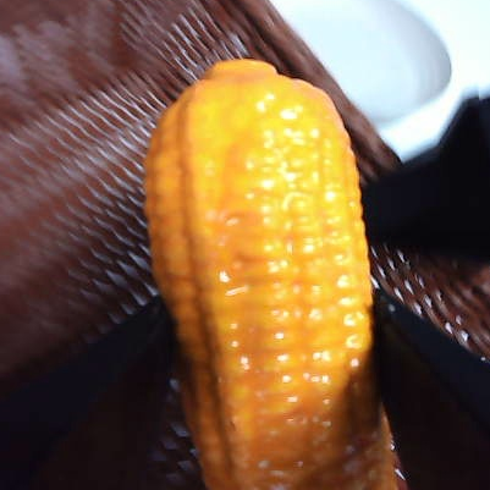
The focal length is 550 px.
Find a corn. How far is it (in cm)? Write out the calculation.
Pixel: (254, 209)
Edge pixels: (163, 292), (368, 267)
Apparent size = √((368 − 163)² + (292 − 267)²) = 207 px
True size ≈ 4.4 cm
Depth = focal length × true size ÷ apparent size = 550 × 4.4 ÷ 207 = 11.7 cm
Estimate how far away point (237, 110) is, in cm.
11.2
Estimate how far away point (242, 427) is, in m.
0.108
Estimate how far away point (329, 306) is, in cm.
11.2
